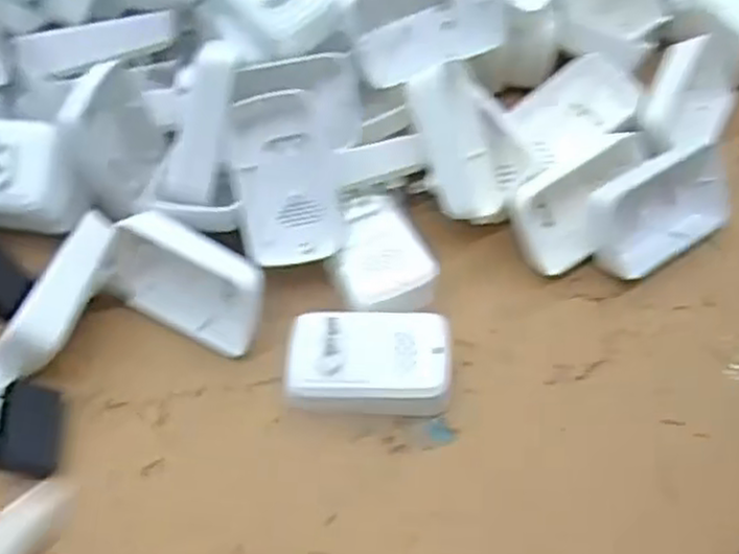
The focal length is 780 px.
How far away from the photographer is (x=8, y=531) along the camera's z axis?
25.8 centimetres

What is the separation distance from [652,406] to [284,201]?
24.9cm

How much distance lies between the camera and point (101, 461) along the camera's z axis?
0.420 meters

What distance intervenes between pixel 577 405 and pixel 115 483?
0.262m

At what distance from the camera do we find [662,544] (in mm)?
397

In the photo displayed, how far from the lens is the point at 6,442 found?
0.409 metres

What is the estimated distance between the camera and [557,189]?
504 mm

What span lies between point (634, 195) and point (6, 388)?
392 mm

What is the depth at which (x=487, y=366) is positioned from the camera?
0.457 m

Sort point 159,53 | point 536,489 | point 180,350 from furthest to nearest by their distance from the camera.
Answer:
point 159,53
point 180,350
point 536,489

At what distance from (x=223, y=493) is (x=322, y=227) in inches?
6.61

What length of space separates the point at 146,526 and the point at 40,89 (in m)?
0.283

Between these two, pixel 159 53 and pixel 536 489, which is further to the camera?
pixel 159 53

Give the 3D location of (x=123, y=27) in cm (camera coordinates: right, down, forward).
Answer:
(-15.9, -16.0, 51.7)

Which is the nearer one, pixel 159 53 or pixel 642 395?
pixel 642 395

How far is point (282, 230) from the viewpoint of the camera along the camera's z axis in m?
0.483

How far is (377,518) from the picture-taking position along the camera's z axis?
16.02 inches

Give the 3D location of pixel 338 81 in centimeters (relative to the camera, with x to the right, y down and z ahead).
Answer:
(-1.9, -11.7, 47.8)

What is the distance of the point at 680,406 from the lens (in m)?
0.436

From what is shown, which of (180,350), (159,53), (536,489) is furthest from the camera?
(159,53)

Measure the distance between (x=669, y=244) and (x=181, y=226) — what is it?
0.990 ft

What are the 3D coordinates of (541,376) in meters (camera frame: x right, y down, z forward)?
(0.102, 0.059, 0.453)

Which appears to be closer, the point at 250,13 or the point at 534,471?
the point at 534,471
